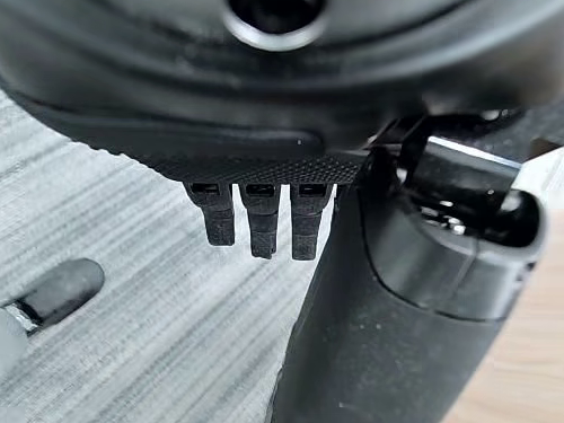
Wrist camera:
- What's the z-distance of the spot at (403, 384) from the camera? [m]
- 0.060 m
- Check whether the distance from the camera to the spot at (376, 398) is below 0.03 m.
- No
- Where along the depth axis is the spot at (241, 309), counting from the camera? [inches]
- 24.1 in
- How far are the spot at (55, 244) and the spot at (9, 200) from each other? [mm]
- 84 mm
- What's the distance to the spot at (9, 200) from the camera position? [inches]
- 19.7 in
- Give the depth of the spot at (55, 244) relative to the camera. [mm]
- 514 mm
